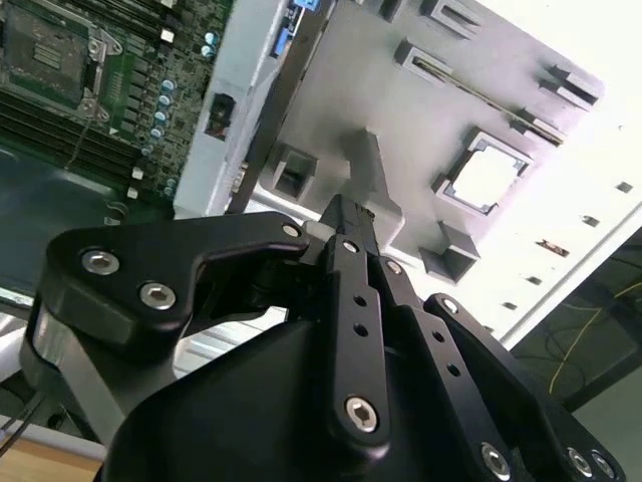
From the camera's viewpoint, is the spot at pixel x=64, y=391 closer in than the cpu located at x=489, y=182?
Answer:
yes
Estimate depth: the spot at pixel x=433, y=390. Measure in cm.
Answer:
It's 8.0 cm away.
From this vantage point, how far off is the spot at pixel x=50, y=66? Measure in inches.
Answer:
About 11.9 in.
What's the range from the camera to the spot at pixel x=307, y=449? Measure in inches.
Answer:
About 2.5 in from the camera.
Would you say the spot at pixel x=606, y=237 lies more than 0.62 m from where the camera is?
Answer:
no
